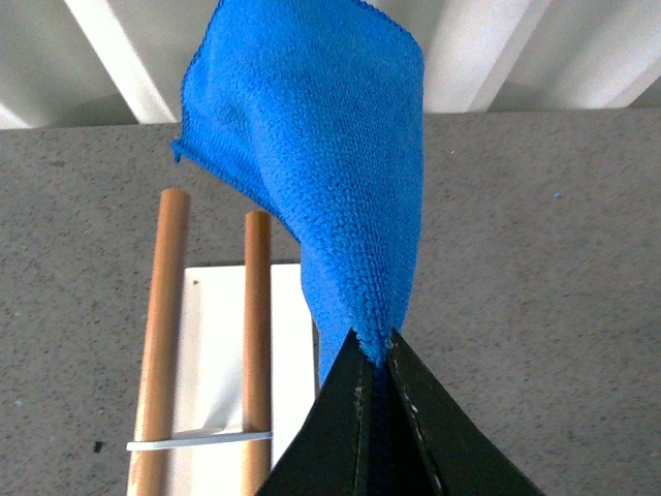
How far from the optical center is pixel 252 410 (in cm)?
19.4

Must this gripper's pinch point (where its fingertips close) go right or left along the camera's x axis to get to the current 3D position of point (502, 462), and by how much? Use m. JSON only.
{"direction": "right", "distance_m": 0.017}

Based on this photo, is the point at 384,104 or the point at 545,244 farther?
the point at 545,244

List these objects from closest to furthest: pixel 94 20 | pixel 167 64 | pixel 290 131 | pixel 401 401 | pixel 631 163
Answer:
pixel 401 401
pixel 290 131
pixel 94 20
pixel 167 64
pixel 631 163

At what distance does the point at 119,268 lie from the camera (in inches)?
13.58

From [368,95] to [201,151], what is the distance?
8.1 centimetres

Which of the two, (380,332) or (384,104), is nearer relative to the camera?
(380,332)

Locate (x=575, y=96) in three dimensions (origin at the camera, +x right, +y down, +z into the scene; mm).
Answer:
(263, -169, 436)

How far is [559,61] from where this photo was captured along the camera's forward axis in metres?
0.405

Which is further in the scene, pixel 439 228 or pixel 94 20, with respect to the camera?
pixel 439 228

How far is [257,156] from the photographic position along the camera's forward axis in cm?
13.7

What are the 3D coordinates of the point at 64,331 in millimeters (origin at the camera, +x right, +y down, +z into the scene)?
(-211, 61, 325)

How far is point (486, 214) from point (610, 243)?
114 mm

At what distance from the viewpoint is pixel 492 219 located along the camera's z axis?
0.377 metres

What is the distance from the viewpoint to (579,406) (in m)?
0.315

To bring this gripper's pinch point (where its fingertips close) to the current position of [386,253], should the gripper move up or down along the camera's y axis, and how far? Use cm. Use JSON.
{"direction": "up", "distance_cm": 2.2}

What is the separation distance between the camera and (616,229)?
1.236ft

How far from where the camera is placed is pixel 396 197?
4.75 inches

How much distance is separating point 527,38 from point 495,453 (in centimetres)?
38.7

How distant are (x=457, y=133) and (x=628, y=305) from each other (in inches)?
8.59

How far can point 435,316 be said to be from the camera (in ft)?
1.111

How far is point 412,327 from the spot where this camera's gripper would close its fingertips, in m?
0.243

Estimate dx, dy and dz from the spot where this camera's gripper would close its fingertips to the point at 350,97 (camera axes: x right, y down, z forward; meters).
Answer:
(-0.002, -0.074, 0.036)

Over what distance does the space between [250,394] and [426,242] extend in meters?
0.222

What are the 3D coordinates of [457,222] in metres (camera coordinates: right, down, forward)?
(0.115, -0.029, 0.374)

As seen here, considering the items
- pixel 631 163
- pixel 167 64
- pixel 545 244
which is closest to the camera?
pixel 167 64

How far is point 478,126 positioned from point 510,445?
0.974ft
